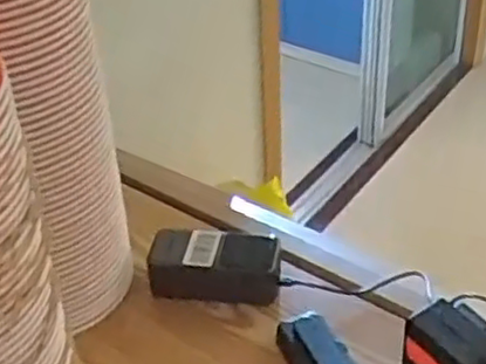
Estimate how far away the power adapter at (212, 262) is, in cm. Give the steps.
Opposite edges: (146, 261), (280, 271)
Actual size ~ 13.8 cm
Size in the image = sqrt((280 - 146)**2 + (271 - 261)**2) = 134 px
Focal length ~ 780 px
Depth = focal length * actual size / size in the image = 780 * 13.8 / 134 = 80.3 cm
